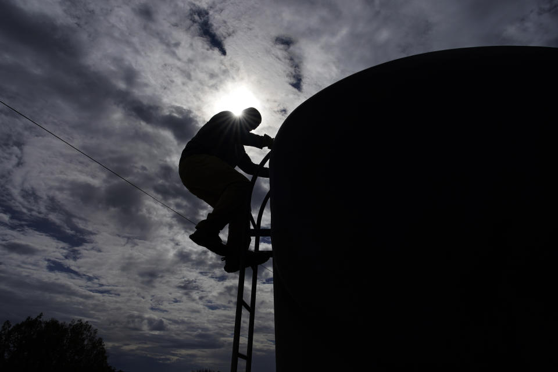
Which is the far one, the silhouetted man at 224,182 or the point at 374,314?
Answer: silhouetted man at 224,182
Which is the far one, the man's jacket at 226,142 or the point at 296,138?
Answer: man's jacket at 226,142
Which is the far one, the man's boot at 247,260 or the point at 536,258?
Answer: man's boot at 247,260
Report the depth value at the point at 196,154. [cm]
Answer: 306.7
